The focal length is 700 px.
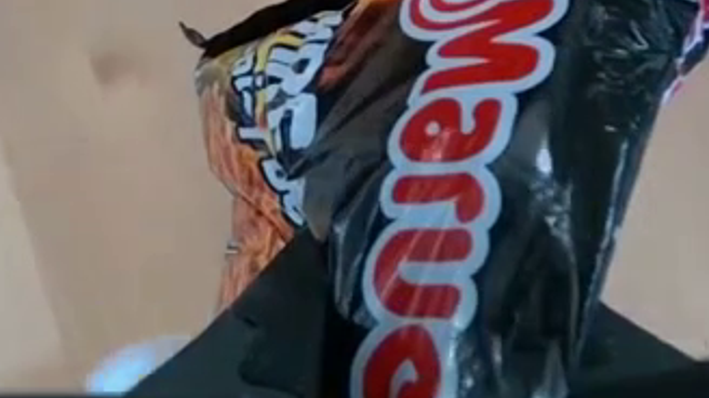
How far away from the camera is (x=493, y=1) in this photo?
85 millimetres

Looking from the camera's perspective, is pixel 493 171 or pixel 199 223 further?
pixel 199 223

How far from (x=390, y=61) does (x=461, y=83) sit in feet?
0.045

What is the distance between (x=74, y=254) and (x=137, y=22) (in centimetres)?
9.7

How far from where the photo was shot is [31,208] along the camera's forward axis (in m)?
0.275

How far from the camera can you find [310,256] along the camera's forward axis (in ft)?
0.293

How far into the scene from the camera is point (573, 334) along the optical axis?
2.68 inches

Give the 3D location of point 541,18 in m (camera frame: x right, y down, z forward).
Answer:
(0.021, -0.021, 0.080)

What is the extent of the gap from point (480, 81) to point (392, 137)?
0.012 m

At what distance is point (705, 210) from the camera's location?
0.276 meters

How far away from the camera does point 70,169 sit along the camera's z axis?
0.907 ft

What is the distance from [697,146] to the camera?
0.278m

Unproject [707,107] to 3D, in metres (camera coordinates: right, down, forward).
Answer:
(0.137, -0.036, 0.278)

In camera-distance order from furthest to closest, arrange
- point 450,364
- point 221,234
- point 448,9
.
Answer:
1. point 221,234
2. point 448,9
3. point 450,364

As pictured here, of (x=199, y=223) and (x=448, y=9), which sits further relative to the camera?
(x=199, y=223)

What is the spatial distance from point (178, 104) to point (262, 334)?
224 mm

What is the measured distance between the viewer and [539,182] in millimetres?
71

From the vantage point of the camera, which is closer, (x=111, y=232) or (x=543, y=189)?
(x=543, y=189)

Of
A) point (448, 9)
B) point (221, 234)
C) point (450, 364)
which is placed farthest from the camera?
point (221, 234)

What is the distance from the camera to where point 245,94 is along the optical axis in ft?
0.387

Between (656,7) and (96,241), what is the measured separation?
0.242 metres

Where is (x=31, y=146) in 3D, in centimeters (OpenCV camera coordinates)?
(-13.1, -2.1, 27.7)

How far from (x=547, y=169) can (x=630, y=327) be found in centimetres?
1.7
